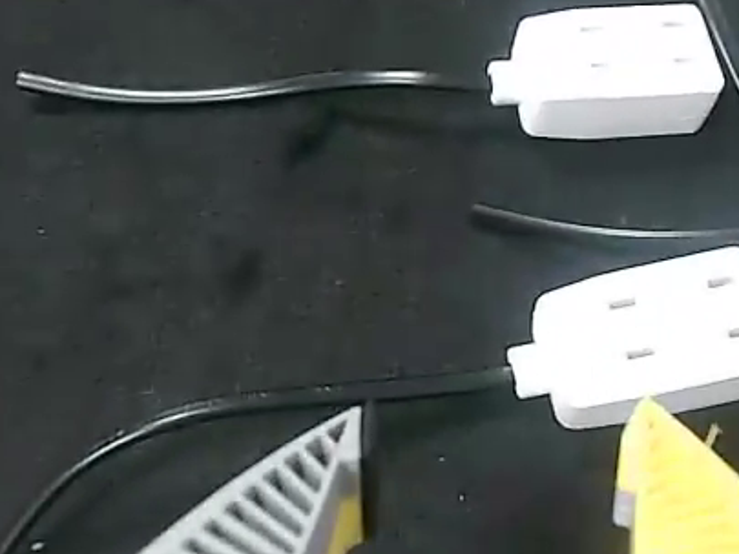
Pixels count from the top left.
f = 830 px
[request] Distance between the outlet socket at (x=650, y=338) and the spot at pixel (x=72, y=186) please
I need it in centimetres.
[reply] About 15.1 centimetres apart.
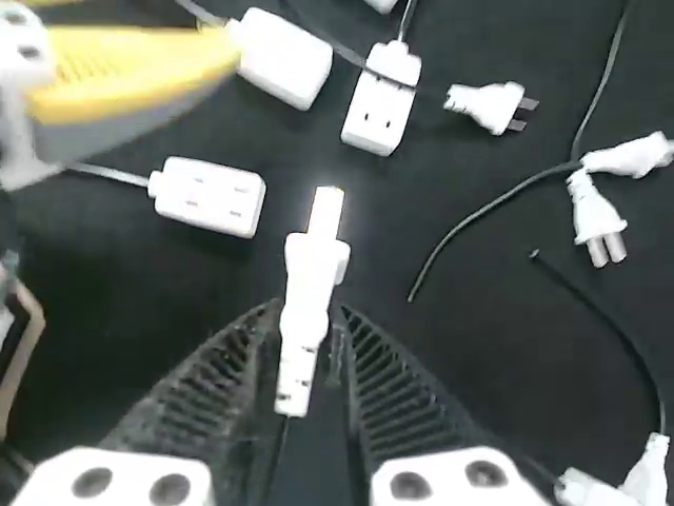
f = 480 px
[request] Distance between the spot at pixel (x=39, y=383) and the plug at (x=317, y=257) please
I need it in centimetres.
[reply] About 20.4 centimetres apart.
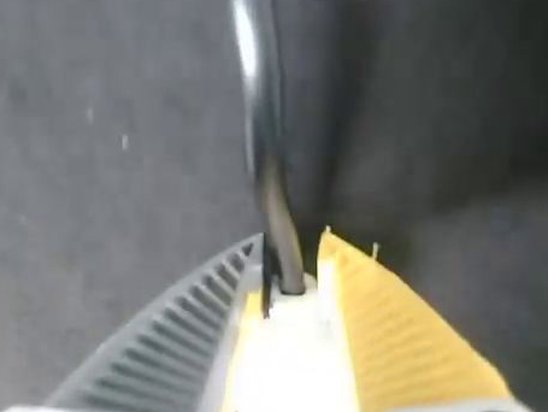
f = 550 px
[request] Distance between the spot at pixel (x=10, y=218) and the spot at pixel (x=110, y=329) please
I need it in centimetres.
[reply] About 5.0 centimetres apart.
